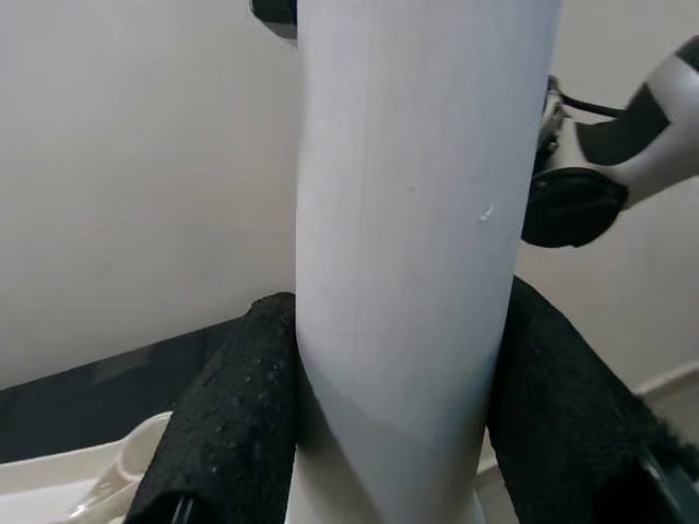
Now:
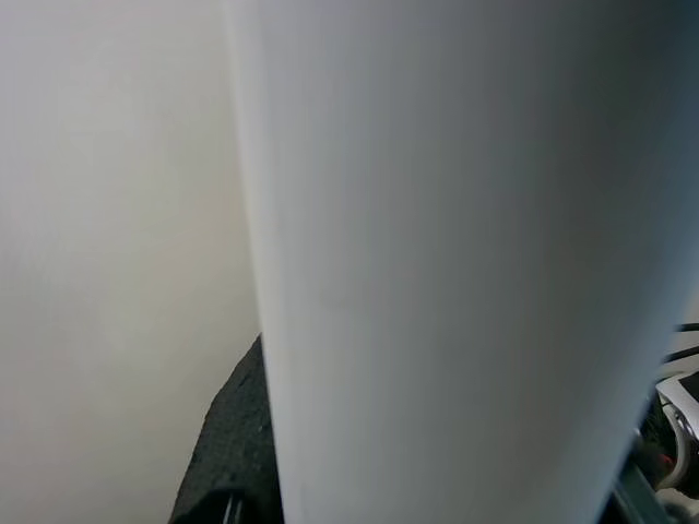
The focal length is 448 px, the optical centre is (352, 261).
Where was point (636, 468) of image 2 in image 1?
on the gripper
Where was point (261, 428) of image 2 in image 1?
on the gripper
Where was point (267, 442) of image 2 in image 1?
on the gripper
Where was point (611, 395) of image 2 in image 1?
on the gripper
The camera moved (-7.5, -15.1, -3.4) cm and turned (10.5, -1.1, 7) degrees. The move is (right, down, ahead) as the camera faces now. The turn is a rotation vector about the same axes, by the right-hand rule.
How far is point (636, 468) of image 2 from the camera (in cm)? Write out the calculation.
Same point in image 1: it moves with the camera, so can't triangulate
Depth by eye ≈ 6.2 cm
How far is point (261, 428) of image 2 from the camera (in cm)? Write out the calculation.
Same point in image 1: it moves with the camera, so can't triangulate
Depth by eye ≈ 6.6 cm
